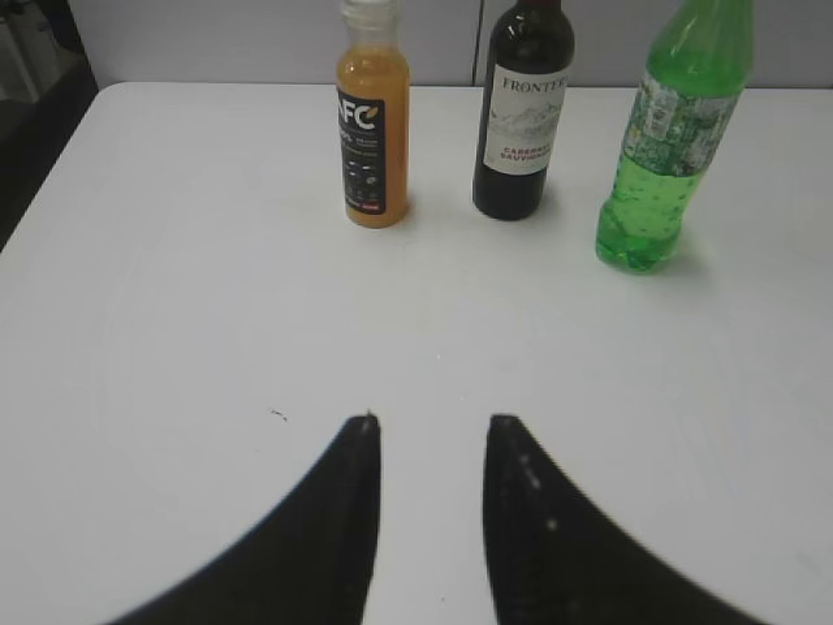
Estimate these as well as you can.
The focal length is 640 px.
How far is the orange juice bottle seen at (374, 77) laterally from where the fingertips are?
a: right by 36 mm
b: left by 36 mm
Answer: b
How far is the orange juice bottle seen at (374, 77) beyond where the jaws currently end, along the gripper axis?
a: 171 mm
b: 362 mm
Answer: b
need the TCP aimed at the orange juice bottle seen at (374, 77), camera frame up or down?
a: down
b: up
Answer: b
